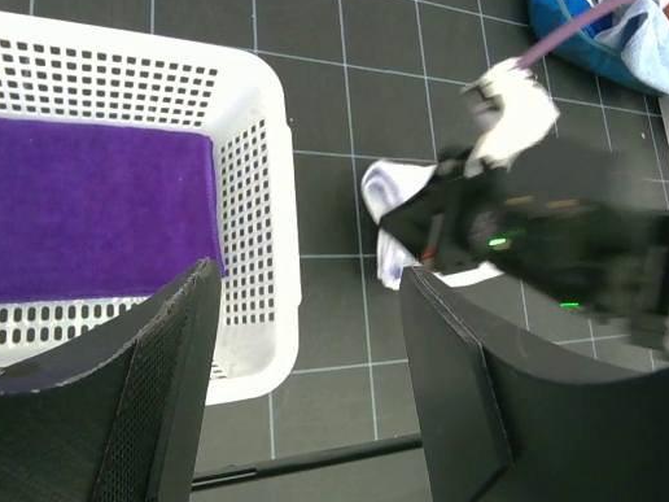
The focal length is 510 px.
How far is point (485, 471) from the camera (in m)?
0.079
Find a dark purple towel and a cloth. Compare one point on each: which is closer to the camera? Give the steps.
Dark purple towel: pixel (27, 210), depth ≈ 39.3 cm
Cloth: pixel (390, 184), depth ≈ 46.4 cm
Comparison: 39.3 < 46.4
Answer: dark purple towel
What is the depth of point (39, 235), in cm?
39.2
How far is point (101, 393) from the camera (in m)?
0.068
